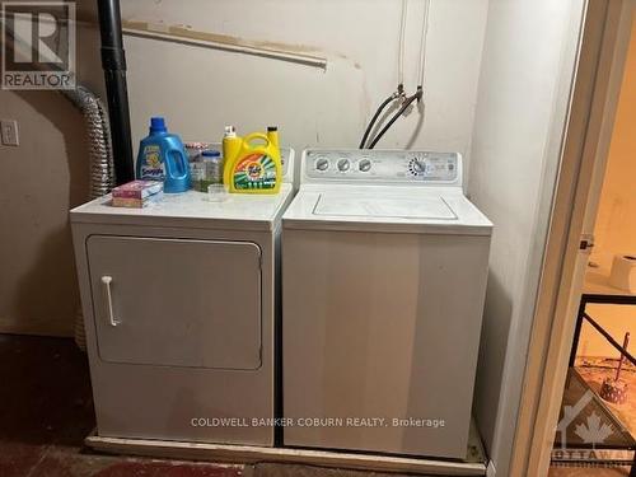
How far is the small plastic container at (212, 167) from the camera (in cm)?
179.8
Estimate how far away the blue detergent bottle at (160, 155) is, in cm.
176.7
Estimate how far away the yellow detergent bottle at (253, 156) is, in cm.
175.5
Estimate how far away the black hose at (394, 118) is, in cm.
201.4
